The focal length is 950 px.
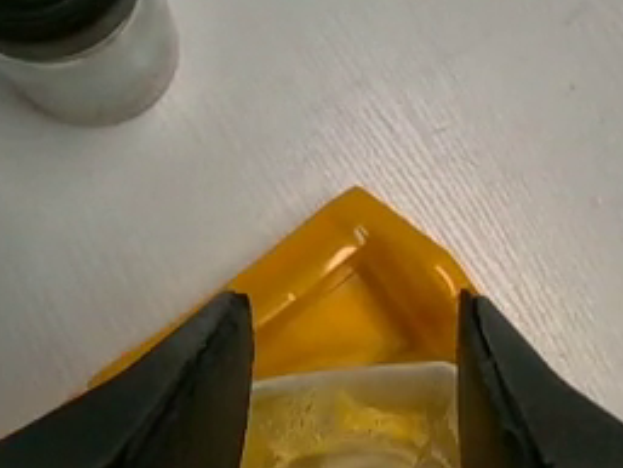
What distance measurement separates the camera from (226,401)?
0.12 meters

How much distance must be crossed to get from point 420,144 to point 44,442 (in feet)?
0.99

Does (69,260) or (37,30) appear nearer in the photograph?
(37,30)

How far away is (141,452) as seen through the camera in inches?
3.43

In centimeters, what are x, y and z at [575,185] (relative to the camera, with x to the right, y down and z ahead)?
(10.8, -2.0, 38.0)

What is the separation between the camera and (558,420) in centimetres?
9.3

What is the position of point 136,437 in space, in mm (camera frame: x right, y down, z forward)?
(-16, 19, 90)

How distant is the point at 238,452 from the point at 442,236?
25.1 centimetres

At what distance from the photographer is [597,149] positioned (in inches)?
15.02

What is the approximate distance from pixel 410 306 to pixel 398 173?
0.06 meters

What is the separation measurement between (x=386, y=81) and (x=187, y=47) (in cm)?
8.0

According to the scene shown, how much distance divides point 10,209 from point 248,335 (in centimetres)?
25.2

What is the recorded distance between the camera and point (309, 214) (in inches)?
14.77

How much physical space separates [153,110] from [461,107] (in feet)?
0.40

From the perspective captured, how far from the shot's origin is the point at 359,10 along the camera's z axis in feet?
1.26

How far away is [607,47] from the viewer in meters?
0.39

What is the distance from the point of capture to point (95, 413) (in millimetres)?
98

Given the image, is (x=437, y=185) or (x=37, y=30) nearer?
(x=37, y=30)

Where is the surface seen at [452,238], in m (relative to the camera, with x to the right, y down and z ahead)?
(0.057, 0.002, 0.376)

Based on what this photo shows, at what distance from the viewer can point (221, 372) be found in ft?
0.40
